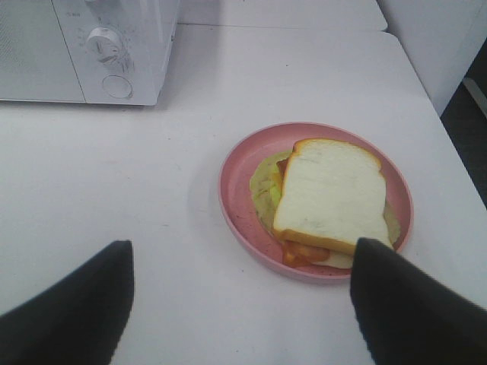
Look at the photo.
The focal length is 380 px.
<question>If you covered the half of the photo that doesn't show the sandwich, which half would stay visible, left or right?
[A] left
[B] right</question>
<answer>B</answer>
<question>Scanned at equal distance, which of the round button at <117, 87> or the sandwich would fill more pixels of a time-of-flight sensor's image?
[A] the sandwich
[B] the round button</question>
<answer>A</answer>
<question>In a largest-first ranking, would it be wrong to place the round button at <117, 87> ahead of the sandwich?
[A] yes
[B] no</question>
<answer>A</answer>
<question>If the photo is cropped starting at the lower edge, would the sandwich be removed before the round button at <117, 87>?
[A] no
[B] yes</question>
<answer>B</answer>
<question>If this photo were printed on thin paper and held up to a light, would the round button at <117, 87> look to the left or right of the sandwich when seen from the back?
[A] right
[B] left</question>
<answer>A</answer>
<question>If a horizontal line swept up the image from its bottom edge, which would it touch first, the sandwich or the round button at <117, 87>?
[A] the round button
[B] the sandwich</question>
<answer>B</answer>
